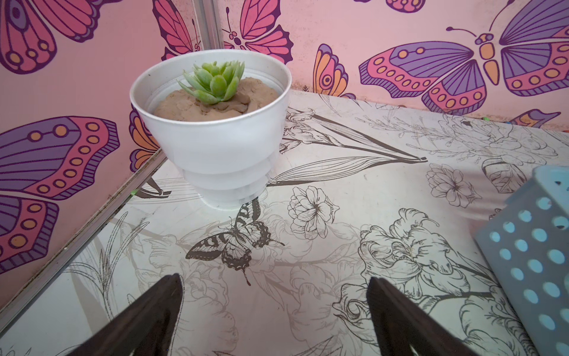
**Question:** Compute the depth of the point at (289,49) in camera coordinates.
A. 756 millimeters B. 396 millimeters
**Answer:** B

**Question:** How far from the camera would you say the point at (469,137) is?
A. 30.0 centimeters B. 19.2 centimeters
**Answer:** A

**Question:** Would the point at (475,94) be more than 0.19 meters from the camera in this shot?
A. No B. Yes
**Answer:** B

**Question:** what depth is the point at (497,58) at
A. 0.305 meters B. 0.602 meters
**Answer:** A

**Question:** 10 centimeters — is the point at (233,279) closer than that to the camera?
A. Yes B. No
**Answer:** B

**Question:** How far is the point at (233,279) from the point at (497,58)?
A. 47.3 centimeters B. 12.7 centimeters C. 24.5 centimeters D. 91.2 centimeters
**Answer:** A

